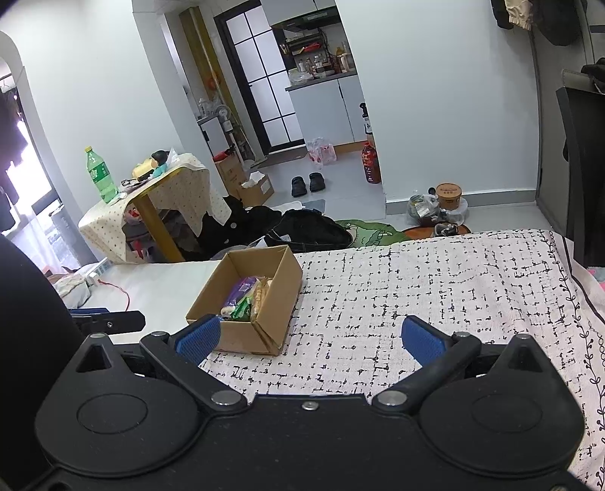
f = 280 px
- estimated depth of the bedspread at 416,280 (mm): 487
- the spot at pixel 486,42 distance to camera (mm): 836
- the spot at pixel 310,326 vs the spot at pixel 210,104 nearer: spot at pixel 310,326
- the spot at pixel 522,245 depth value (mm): 432
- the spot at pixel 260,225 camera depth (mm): 1657
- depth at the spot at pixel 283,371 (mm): 425
